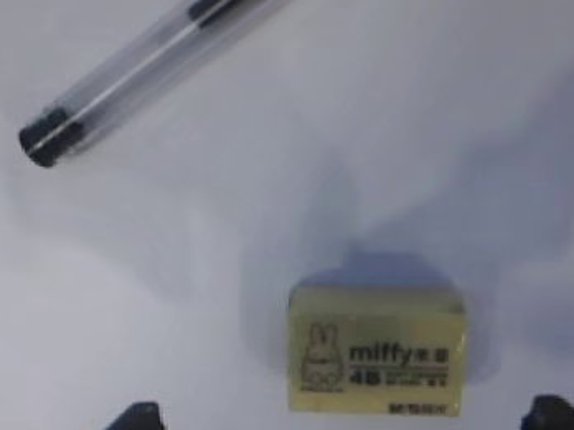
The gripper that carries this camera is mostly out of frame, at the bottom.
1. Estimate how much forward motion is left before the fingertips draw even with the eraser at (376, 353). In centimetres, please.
About 2.4 centimetres
